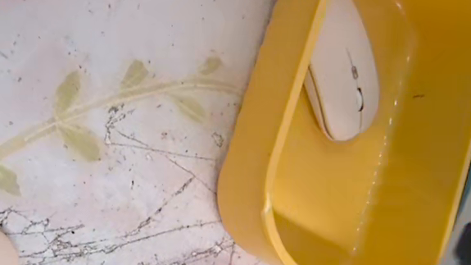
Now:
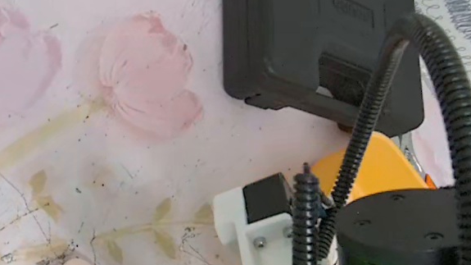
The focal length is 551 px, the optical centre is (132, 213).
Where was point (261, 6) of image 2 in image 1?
out of view
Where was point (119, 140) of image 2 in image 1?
out of view
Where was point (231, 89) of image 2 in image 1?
out of view
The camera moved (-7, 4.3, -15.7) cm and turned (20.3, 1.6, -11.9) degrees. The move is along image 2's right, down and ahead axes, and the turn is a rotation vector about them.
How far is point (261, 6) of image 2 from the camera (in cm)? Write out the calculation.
In image 1: out of view, so can't triangulate
Estimated depth ≈ 49.8 cm
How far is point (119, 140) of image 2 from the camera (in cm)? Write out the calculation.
In image 1: out of view, so can't triangulate
Estimated depth ≈ 46.5 cm
